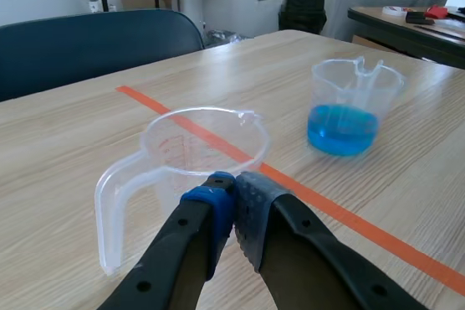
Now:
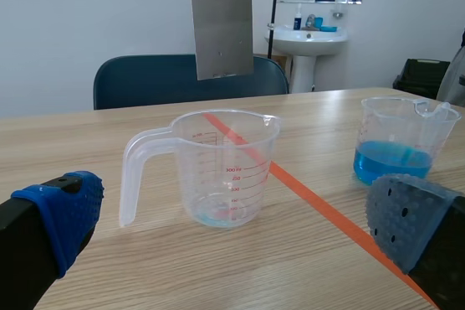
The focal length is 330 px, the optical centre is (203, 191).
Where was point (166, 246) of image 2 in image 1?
hidden
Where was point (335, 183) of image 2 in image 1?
[296, 157]
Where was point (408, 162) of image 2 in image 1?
[360, 127]
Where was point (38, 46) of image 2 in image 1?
out of view
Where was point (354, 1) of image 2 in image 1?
out of view
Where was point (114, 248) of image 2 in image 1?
hidden
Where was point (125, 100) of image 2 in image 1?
[22, 84]
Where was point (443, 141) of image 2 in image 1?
[390, 103]
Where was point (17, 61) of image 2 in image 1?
out of view
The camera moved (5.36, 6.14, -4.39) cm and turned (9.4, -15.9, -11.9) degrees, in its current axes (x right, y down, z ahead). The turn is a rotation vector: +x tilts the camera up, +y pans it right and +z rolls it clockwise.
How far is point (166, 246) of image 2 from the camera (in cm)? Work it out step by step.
Match in image 1: hidden, so can't triangulate
Depth by eye ≈ 27.3 cm
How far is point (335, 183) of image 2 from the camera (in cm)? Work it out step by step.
Match in image 1: (296, 157)
Lens distortion: small
Without the rotation = (296, 157) rotated by (-9.4, 15.9, 11.9) degrees = (406, 243)
Shift in x = 406 - 335 = 71 px
Pixels from centre = 406 - 203 = 203 px
Depth = (focal length · move right - pixels from centre · move ahead) / shift = (330 · 5.36 - 203 · (-4.39)) / 71 = (1768.8 - (-891.17)) / 71 = 2659.97 / 71 = 37.5 cm
